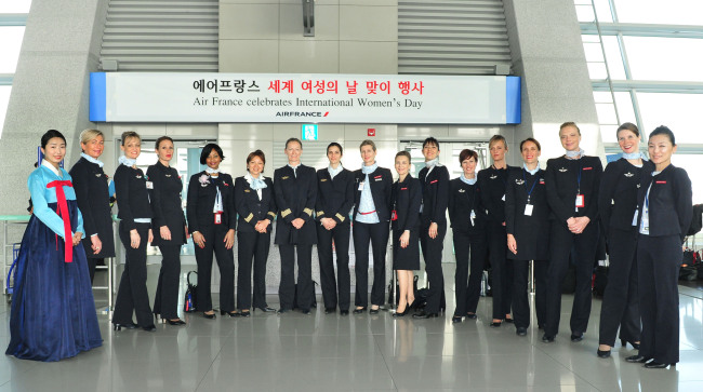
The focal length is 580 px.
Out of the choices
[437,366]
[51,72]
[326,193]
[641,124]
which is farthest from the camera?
[641,124]

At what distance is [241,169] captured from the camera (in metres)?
9.42

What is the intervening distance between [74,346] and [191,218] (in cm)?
170

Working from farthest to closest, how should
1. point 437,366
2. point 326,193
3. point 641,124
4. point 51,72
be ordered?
point 641,124 > point 51,72 > point 326,193 > point 437,366

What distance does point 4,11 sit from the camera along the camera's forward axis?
10992mm

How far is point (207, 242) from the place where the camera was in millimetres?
5371

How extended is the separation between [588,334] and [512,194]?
1.28 meters

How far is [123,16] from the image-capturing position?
9898 millimetres

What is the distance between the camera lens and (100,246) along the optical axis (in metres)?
4.30

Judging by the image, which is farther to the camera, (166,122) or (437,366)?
(166,122)

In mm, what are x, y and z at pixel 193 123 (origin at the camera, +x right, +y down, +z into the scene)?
(-2563, -1172, 9461)

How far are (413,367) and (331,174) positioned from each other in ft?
8.01

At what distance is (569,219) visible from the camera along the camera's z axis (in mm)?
4383

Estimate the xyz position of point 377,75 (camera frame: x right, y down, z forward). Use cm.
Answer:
(41, -189, 912)

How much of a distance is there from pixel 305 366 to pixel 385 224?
6.89 ft

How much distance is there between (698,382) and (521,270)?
1.54m

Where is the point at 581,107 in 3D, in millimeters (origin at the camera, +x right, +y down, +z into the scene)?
(3640, -1405, 9266)

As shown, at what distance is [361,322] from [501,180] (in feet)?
5.74

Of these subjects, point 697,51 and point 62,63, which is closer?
point 62,63

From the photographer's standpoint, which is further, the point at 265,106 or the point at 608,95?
the point at 608,95

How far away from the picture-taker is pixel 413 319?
17.5 ft

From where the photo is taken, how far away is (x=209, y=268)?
18.0ft

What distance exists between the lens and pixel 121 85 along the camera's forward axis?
9086 millimetres
